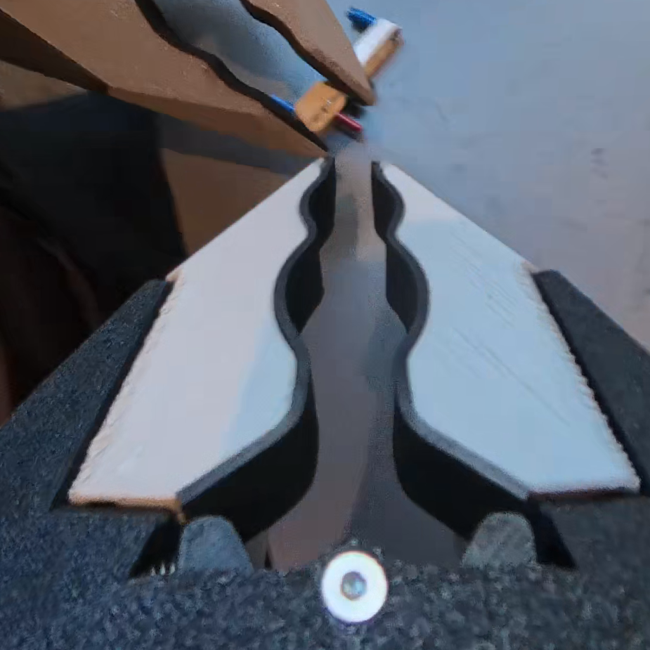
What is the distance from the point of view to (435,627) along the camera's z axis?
54mm

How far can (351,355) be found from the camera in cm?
18.5

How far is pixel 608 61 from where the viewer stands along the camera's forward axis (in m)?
0.178

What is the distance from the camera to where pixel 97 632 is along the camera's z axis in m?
0.055
